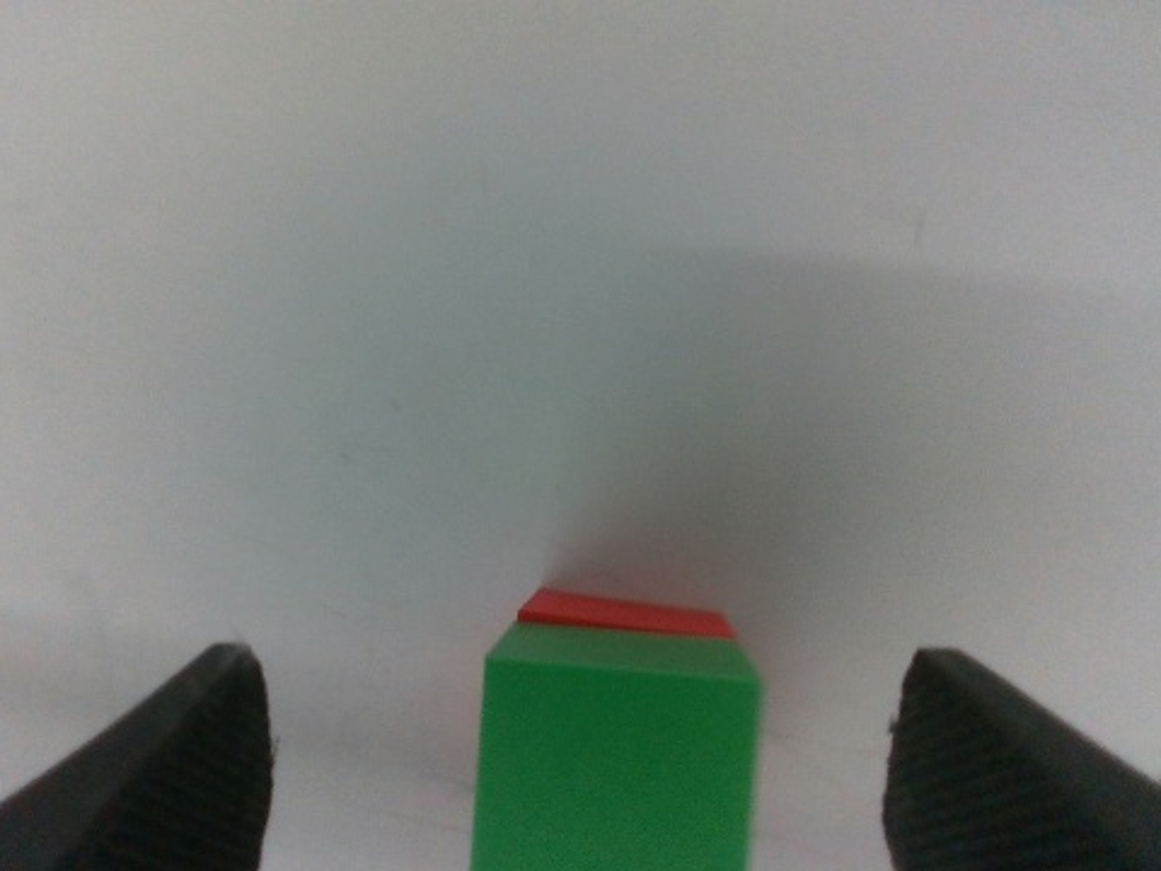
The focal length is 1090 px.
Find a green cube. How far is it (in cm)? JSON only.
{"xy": [620, 710], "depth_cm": 20.4}
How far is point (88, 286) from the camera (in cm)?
32.0
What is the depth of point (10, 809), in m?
0.082
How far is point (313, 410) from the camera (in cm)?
31.2
